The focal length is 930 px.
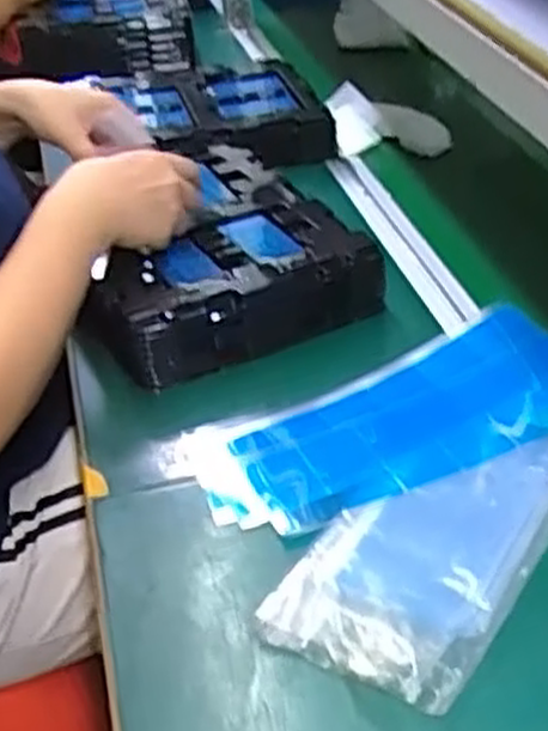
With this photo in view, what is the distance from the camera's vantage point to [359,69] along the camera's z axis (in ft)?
4.289

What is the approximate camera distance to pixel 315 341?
2.440ft

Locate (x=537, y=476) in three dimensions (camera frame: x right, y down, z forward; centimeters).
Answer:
(17.1, 7.2, 58.8)

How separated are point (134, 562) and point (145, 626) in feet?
0.157

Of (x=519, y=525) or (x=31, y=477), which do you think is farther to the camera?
(x=31, y=477)

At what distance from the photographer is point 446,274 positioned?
1046 mm

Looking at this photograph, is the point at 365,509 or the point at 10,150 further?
the point at 10,150

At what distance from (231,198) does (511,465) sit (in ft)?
1.250

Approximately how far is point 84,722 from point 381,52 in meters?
0.920

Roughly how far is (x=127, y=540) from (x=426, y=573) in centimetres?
18.9

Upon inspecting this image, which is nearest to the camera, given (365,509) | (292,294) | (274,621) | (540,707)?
(540,707)

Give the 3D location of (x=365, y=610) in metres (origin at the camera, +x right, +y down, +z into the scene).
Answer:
(0.051, 0.137, 0.512)

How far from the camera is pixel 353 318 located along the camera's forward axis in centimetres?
75.8

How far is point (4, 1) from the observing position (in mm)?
1303

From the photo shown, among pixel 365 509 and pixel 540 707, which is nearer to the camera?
pixel 540 707

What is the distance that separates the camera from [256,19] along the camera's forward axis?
139.6cm

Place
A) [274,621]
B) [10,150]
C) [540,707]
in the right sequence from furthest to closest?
[10,150] > [274,621] > [540,707]

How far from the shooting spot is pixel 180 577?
558 mm

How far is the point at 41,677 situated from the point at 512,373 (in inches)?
18.82

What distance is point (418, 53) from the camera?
4.181 ft

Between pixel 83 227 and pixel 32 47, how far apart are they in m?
0.584

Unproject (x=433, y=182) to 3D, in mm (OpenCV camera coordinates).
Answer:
(179, -203, 1040)

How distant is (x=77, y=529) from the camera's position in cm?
74.9
